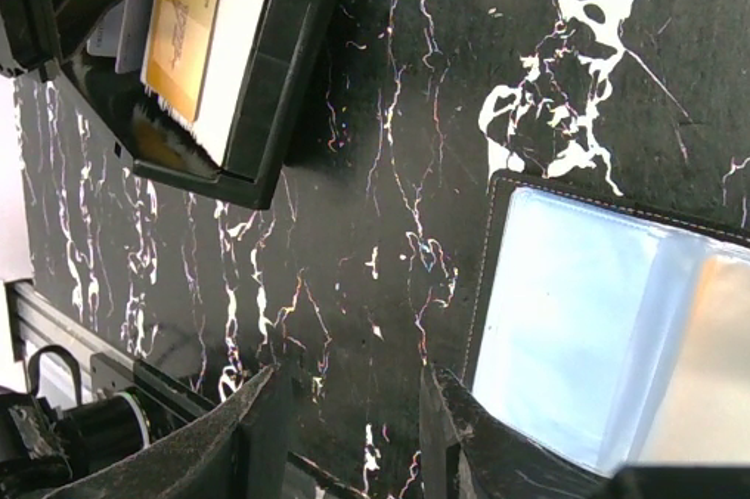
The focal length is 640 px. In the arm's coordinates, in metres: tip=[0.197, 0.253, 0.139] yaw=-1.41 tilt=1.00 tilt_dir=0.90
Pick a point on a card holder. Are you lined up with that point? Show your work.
Card holder: pixel (703, 343)
Going straight down, the gripper lands at: (593, 305)
Gap right in the image ~ 0.038 m
Gap up in the image ~ -0.007 m
Image right, in the arm's axes = (cos(yaw), sin(yaw)) = (cos(-1.41), sin(-1.41)) = (0.160, -0.987)
Image up, in the arm's axes = (-sin(yaw), cos(yaw)) = (0.987, 0.160)
Move = gap right * image right + gap up * image up = 0.038 * (0.160, -0.987) + (-0.007) * (0.987, 0.160) = (-0.001, -0.039) m
New position = tip + move = (0.197, 0.253) + (-0.001, -0.039) = (0.196, 0.214) m
Length of the move = sqrt((-0.001)**2 + (-0.039)**2) = 0.039 m
Lined up (within 0.02 m)? 0.039 >= 0.02, so no
